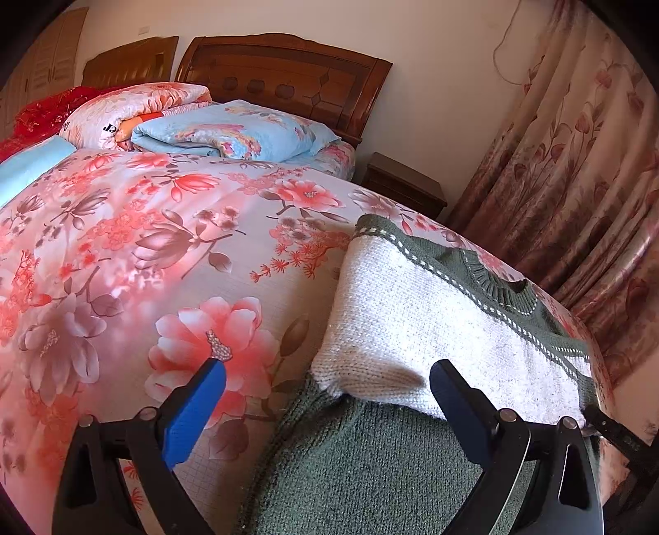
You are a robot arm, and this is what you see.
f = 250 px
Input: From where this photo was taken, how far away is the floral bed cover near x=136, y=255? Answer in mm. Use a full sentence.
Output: Judging by eye, the floral bed cover near x=136, y=255 is 147 millimetres from the camera.
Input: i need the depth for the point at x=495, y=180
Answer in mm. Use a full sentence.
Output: The depth of the point at x=495, y=180 is 1013 millimetres.
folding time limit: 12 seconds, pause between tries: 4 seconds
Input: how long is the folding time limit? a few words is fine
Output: 12 seconds
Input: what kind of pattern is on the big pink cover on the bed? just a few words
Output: large flowers and leaves
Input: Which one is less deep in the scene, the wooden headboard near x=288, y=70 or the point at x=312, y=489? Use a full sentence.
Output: Comparing the wooden headboard near x=288, y=70 with the point at x=312, y=489, the nearer to the camera is the point at x=312, y=489.
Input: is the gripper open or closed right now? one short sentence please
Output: the gripper is open.
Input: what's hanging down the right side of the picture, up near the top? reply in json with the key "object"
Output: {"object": "curtain"}
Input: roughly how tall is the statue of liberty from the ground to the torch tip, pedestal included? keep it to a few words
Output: about 93 metres
